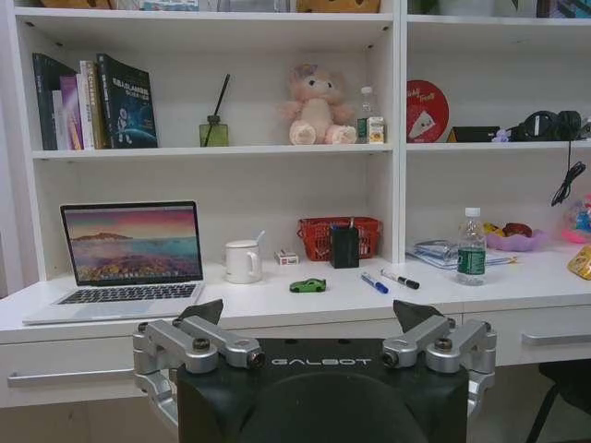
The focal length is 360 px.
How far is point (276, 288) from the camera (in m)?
0.85
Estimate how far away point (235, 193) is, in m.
1.22
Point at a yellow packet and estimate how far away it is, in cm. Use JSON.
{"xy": [582, 263], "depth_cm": 88.0}
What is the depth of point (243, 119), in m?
1.20
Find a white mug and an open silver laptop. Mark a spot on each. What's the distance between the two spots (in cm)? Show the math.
White mug: at (242, 261), depth ≈ 88.6 cm
Open silver laptop: at (132, 244), depth ≈ 84.0 cm
Difference in the image plane ≈ 25.5 cm
Depth difference = 88.6 − 84.0 = 4.6 cm
Straight-line distance = √(difference in the image plane² + depth difference²) = √(25.5² + 4.6²) = 25.9 cm
